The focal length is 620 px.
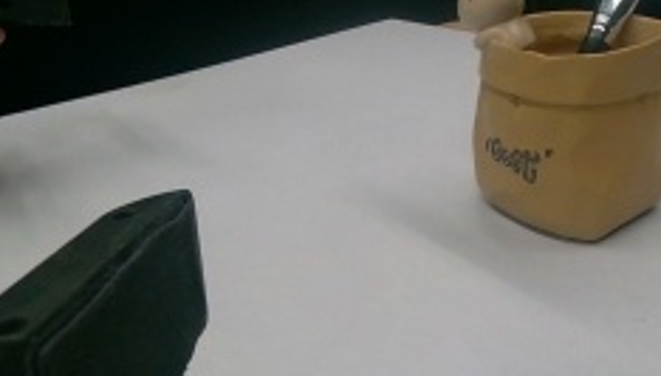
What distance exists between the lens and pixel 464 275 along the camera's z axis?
9.23 inches

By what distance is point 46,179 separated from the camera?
1.302ft

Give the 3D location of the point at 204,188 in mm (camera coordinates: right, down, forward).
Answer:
(-67, 0, 349)

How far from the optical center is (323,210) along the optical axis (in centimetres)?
30.4

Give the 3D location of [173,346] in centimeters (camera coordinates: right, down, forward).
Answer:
(-2.1, 2.1, 8.8)

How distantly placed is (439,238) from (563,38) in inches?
4.24

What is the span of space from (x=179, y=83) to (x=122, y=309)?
51.0 centimetres

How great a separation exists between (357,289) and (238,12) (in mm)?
889

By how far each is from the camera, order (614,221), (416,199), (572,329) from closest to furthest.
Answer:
(572,329) < (614,221) < (416,199)

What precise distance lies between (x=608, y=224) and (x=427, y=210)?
0.085 metres

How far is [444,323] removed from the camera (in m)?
0.211

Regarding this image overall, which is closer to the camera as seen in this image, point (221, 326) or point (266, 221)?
point (221, 326)

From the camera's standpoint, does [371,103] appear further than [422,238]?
Yes

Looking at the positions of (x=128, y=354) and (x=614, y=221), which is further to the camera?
(x=614, y=221)

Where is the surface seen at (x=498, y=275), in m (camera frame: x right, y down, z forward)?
(0.065, 0.034, 0.230)

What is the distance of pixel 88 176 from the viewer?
0.393 metres

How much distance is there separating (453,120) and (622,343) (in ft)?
0.734

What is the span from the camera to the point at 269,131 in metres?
0.420

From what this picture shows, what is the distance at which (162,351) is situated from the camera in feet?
0.278

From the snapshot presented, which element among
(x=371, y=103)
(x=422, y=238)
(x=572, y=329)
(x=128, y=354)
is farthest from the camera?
(x=371, y=103)

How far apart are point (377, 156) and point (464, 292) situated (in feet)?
0.466

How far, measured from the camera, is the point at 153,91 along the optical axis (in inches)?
21.56

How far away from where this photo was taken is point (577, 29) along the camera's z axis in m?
0.262
